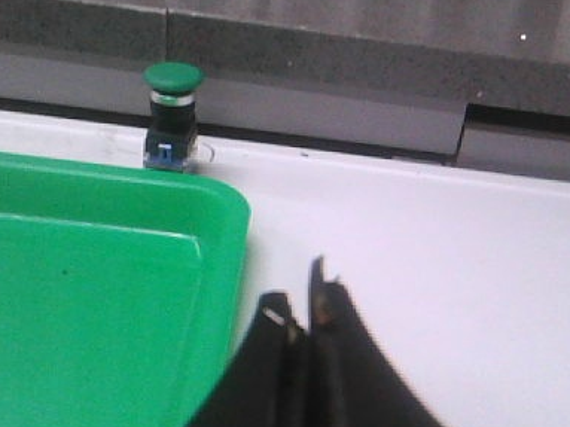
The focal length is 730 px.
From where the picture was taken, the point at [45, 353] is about 13.8 in away.
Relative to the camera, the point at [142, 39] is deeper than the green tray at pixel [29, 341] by 6.3 in.
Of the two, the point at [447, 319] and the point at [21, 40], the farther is the point at [21, 40].
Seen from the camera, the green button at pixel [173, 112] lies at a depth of 18.3 in.
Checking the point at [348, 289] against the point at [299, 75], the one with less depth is the point at [348, 289].
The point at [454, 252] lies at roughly 18.3 in from the camera.
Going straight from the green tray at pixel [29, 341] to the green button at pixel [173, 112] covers 6.8 in.
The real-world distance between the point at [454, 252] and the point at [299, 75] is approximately 6.6 in.
